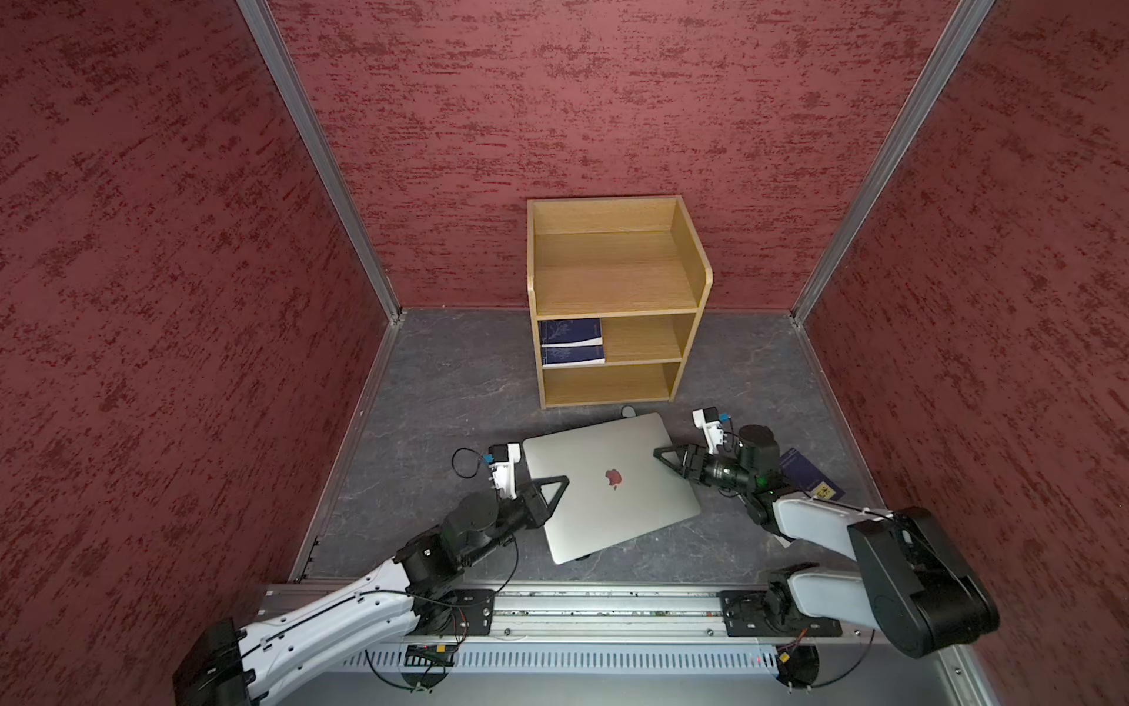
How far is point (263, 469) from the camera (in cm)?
76.0
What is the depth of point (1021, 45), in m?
0.650
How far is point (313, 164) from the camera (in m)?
0.899
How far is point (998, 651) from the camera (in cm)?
68.3
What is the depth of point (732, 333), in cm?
118.7
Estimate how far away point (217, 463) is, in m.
0.660
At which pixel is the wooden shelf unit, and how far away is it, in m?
(618, 286), 0.828 m
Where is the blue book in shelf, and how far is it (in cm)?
(563, 342), 90.3 cm
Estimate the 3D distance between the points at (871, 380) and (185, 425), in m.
1.289
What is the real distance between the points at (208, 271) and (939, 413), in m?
1.267
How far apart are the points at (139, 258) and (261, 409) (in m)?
0.308
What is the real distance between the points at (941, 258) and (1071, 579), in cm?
52.8
